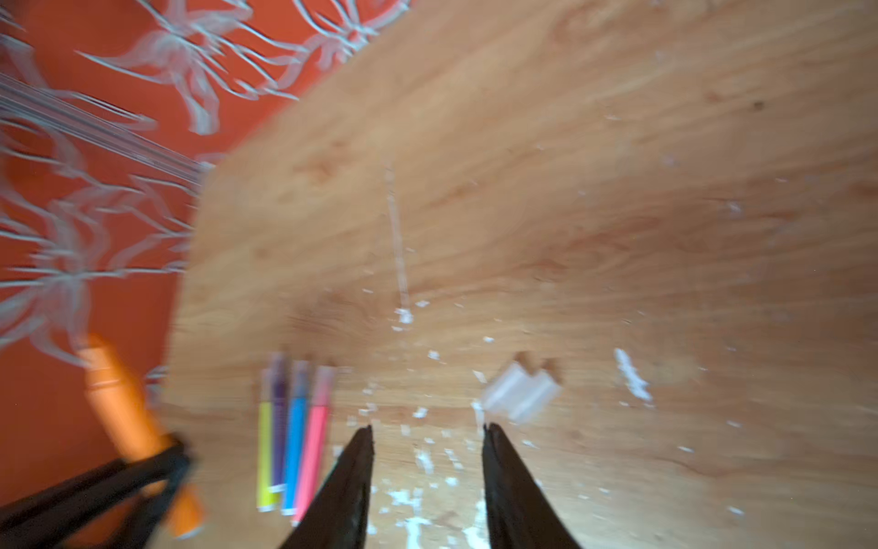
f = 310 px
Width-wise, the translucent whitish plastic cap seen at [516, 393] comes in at 4.3 centimeters.
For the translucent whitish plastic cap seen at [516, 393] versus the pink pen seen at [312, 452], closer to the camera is the translucent whitish plastic cap.
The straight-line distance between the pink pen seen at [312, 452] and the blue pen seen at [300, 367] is 8.1 centimeters.
